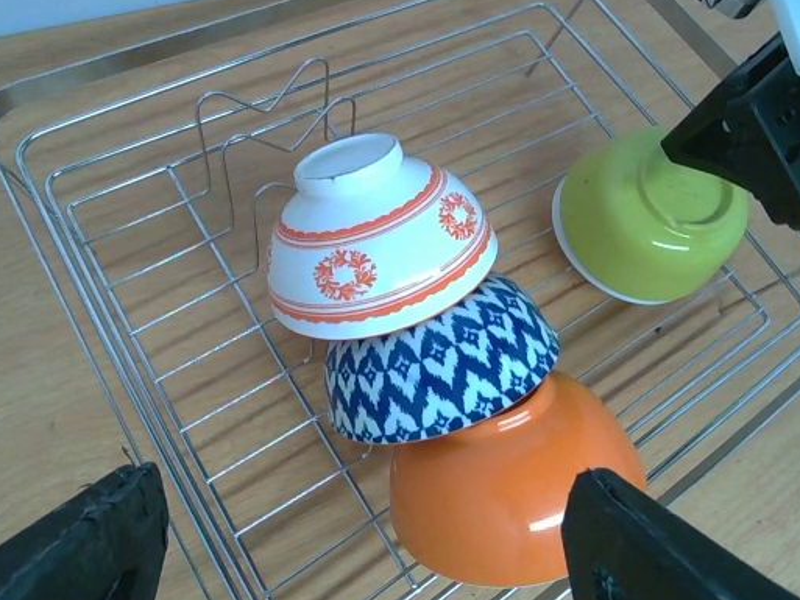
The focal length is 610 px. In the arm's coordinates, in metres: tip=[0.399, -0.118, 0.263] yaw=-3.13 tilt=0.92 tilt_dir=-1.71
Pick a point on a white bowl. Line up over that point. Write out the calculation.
White bowl: at (384, 239)
Spot straight below the gripper: (272, 557)
Offset right in the image ≈ 0.028 m
Offset up in the image ≈ 0.114 m
Image right, in the arm's axes = (cos(yaw), sin(yaw)) = (cos(-3.13), sin(-3.13)) = (-1.000, -0.012)
Image up, in the arm's axes = (-sin(yaw), cos(yaw)) = (0.012, -1.000)
Move = offset right * image right + offset up * image up = 0.028 * (-1.000, -0.012) + 0.114 * (0.012, -1.000) = (-0.027, -0.114) m
Target = tip + move = (0.399, -0.118) + (-0.027, -0.114) = (0.372, -0.232) m
Distance to move = sqrt((-0.027)^2 + (-0.114)^2) = 0.117 m
Lined up already (within 0.02 m)? 0.117 >= 0.02, so no
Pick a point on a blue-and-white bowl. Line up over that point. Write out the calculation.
Blue-and-white bowl: at (421, 382)
Spot straight below the gripper: (272, 557)
Offset right in the image ≈ 0.048 m
Offset up in the image ≈ 0.061 m
Image right, in the arm's axes = (cos(yaw), sin(yaw)) = (cos(-3.13), sin(-3.13)) = (-1.000, -0.012)
Image up, in the arm's axes = (-sin(yaw), cos(yaw)) = (0.012, -1.000)
Move = offset right * image right + offset up * image up = 0.048 * (-1.000, -0.012) + 0.061 * (0.012, -1.000) = (-0.047, -0.062) m
Target = tip + move = (0.399, -0.118) + (-0.047, -0.062) = (0.352, -0.180) m
Distance to move = sqrt((-0.047)^2 + (-0.062)^2) = 0.078 m
Lined up already (within 0.02 m)? 0.078 >= 0.02, so no
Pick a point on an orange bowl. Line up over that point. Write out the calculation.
Orange bowl: at (477, 493)
Spot straight below the gripper: (272, 557)
Offset right in the image ≈ 0.071 m
Offset up in the image ≈ 0.020 m
Image right, in the arm's axes = (cos(yaw), sin(yaw)) = (cos(-3.13), sin(-3.13)) = (-1.000, -0.012)
Image up, in the arm's axes = (-sin(yaw), cos(yaw)) = (0.012, -1.000)
Move = offset right * image right + offset up * image up = 0.071 * (-1.000, -0.012) + 0.020 * (0.012, -1.000) = (-0.071, -0.021) m
Target = tip + move = (0.399, -0.118) + (-0.071, -0.021) = (0.328, -0.139) m
Distance to move = sqrt((-0.071)^2 + (-0.021)^2) = 0.074 m
Lined up already (within 0.02 m)? 0.074 >= 0.02, so no
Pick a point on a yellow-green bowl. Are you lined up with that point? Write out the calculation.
Yellow-green bowl: at (647, 226)
Spot straight below the gripper: (272, 557)
Offset right in the image ≈ 0.192 m
Offset up in the image ≈ 0.172 m
Image right, in the arm's axes = (cos(yaw), sin(yaw)) = (cos(-3.13), sin(-3.13)) = (-1.000, -0.012)
Image up, in the arm's axes = (-sin(yaw), cos(yaw)) = (0.012, -1.000)
Move = offset right * image right + offset up * image up = 0.192 * (-1.000, -0.012) + 0.172 * (0.012, -1.000) = (-0.190, -0.174) m
Target = tip + move = (0.399, -0.118) + (-0.190, -0.174) = (0.209, -0.292) m
Distance to move = sqrt((-0.190)^2 + (-0.174)^2) = 0.258 m
Lined up (within 0.02 m)? 0.258 >= 0.02, so no
